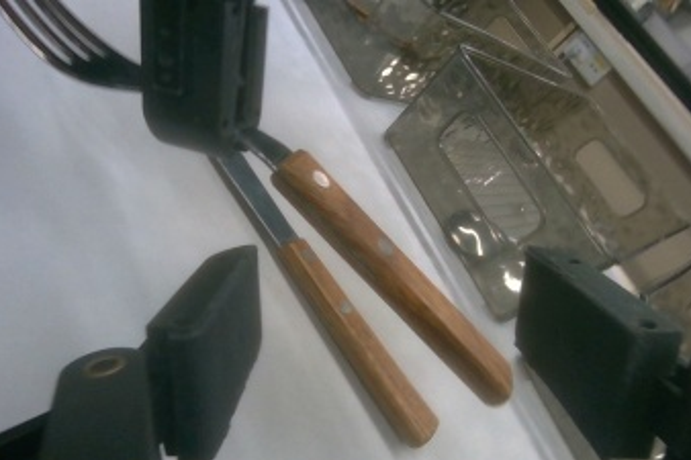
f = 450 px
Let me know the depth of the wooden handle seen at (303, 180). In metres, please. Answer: 0.126 m
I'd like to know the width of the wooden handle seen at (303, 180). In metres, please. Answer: 0.014 m
